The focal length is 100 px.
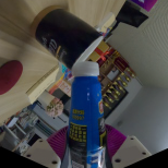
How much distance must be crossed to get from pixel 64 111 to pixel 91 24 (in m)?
3.60

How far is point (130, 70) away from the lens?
3.36 meters

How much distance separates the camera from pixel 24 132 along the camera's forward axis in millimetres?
1775

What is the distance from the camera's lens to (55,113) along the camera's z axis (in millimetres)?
501

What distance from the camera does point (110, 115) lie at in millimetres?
3630

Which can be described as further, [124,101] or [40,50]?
[124,101]

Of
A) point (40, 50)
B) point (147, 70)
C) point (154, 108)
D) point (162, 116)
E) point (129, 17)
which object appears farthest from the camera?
point (147, 70)

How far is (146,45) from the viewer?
174.0 centimetres

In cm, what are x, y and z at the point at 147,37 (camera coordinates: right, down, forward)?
(136.2, -102.4, 151.7)

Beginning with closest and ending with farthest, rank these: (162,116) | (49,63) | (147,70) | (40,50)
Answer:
1. (40,50)
2. (49,63)
3. (162,116)
4. (147,70)

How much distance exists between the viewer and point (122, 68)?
3.31 meters

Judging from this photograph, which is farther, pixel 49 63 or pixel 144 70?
pixel 144 70

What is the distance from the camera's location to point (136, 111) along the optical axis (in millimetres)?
2862

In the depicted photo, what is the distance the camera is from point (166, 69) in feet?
5.47

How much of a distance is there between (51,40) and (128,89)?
3.94 metres

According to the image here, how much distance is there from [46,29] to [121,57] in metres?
3.60

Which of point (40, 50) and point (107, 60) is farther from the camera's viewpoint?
point (107, 60)

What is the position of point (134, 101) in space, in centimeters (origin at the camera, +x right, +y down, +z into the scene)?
(201.9, 70.3, 337.2)

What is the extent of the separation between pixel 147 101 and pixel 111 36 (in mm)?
2482

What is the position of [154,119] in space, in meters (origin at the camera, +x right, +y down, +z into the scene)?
(1.948, 0.964, 1.955)

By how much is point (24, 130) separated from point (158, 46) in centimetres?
376.3

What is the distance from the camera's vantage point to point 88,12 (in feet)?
0.78

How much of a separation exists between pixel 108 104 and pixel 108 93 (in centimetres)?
43.6
